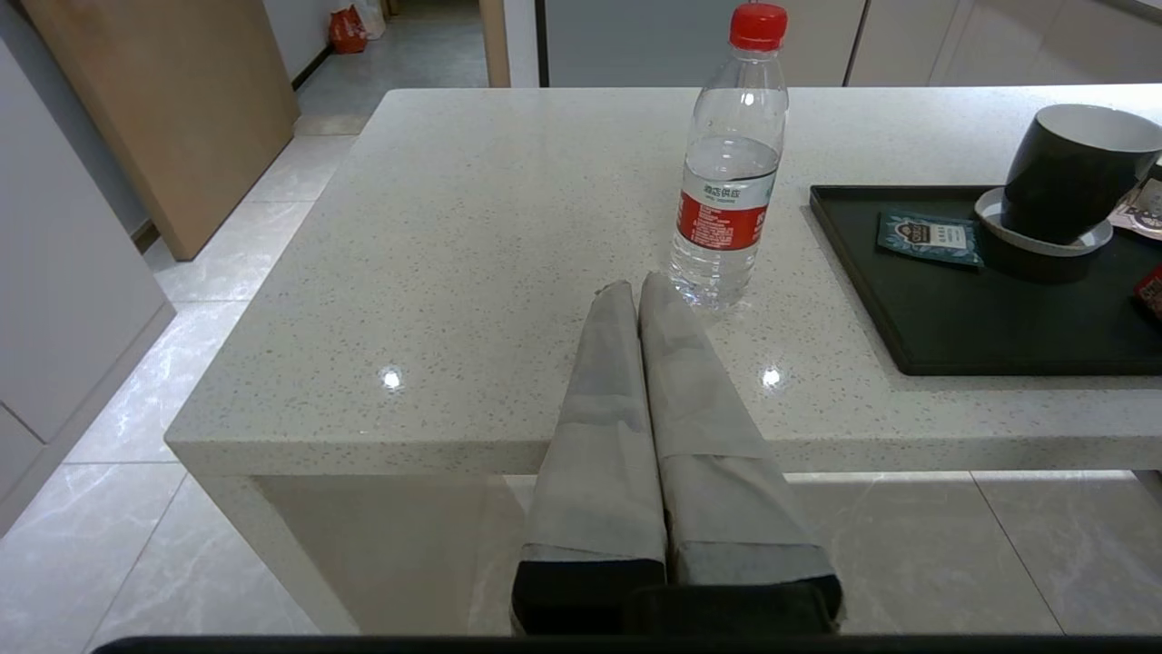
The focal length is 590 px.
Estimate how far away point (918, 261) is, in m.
0.505
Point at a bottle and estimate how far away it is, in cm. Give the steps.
Location: (729, 163)
Edge pixels: (685, 147), (778, 165)
Apparent size = √((778 − 685)² + (165 − 147)²) = 95 px
Physical size ≈ 6.2 cm
Distance from the camera = focal length × physical size / apparent size = 590 × 6.2 / 95 = 38.5 cm
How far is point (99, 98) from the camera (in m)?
1.474
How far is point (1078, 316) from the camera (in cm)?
45.2
